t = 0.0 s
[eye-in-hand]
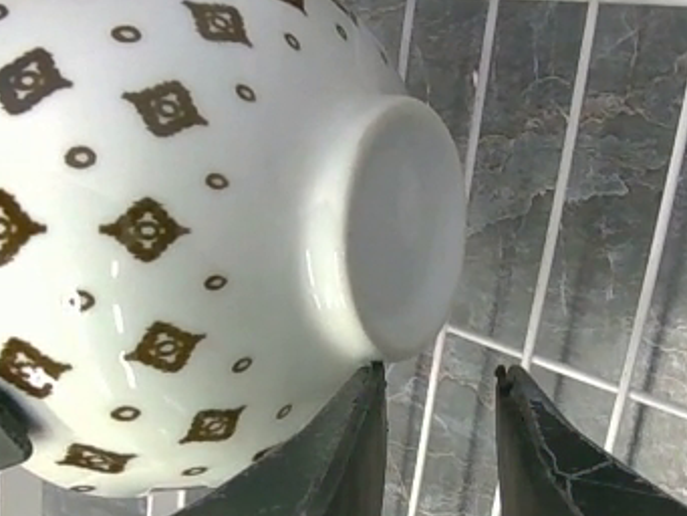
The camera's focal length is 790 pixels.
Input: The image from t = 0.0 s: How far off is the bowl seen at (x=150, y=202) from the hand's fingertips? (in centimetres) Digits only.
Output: 6.3
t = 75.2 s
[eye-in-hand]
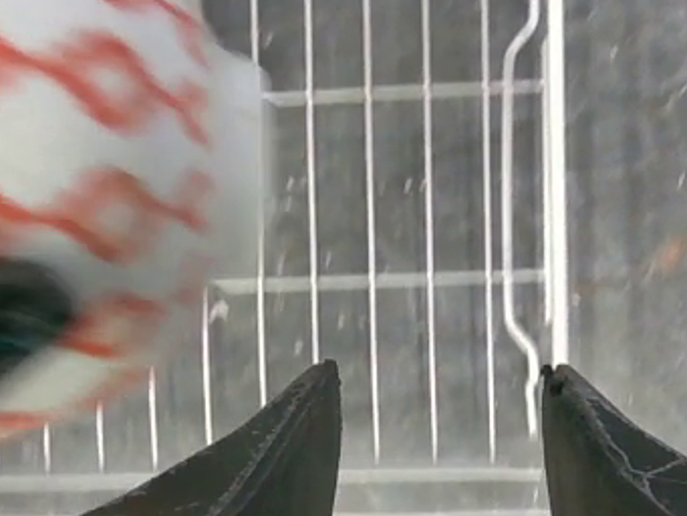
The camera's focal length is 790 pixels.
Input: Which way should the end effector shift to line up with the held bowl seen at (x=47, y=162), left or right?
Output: left
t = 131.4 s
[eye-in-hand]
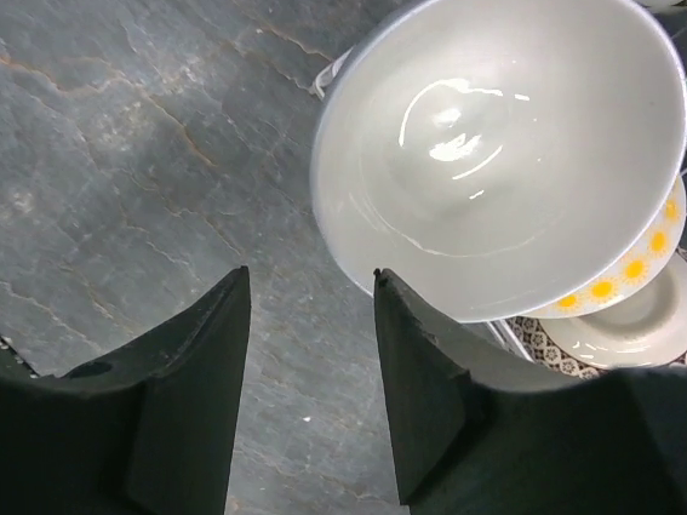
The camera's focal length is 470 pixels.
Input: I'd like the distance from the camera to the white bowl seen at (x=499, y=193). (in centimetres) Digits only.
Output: 18.3
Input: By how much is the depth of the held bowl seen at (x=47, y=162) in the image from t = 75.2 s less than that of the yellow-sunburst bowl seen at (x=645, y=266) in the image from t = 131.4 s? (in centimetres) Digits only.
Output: 9.4
